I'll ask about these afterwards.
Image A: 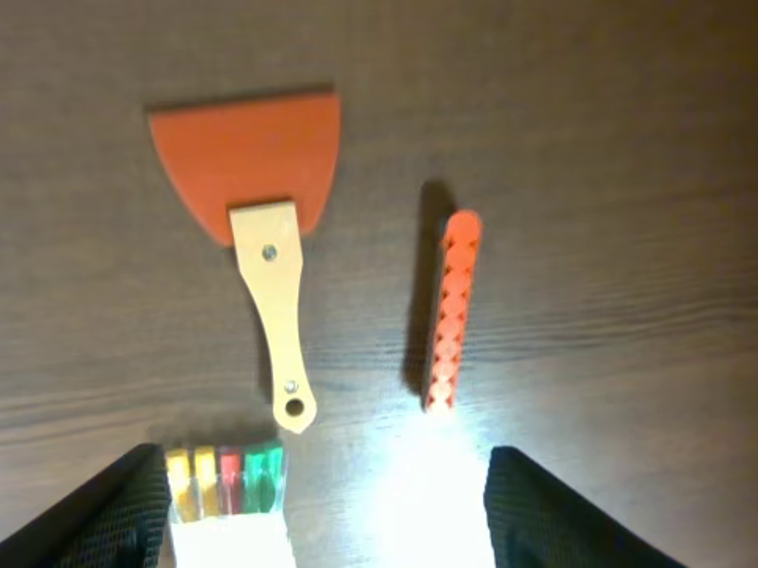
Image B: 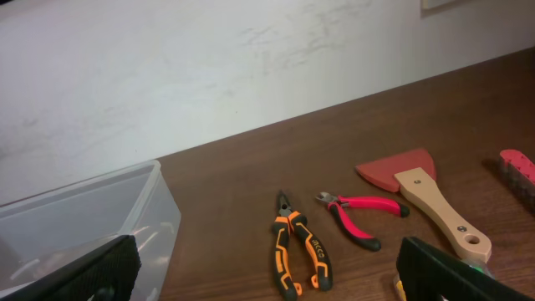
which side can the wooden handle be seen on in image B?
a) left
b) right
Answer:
b) right
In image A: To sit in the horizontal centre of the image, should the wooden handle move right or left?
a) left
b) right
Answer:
b) right
